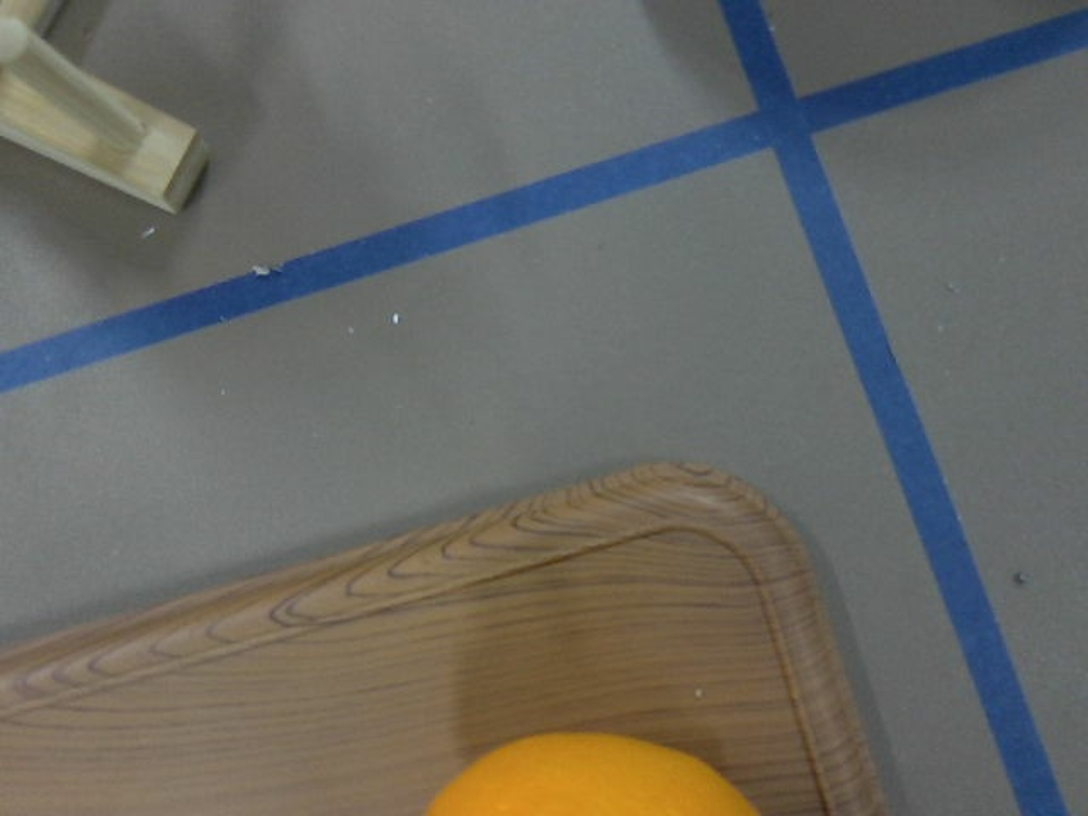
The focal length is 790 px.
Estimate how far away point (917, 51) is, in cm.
19.8
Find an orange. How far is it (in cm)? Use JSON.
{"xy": [549, 774], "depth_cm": 13.2}
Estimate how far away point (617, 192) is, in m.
0.20
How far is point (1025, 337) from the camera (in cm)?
18.9
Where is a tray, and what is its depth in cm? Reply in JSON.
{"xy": [640, 602], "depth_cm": 17.3}
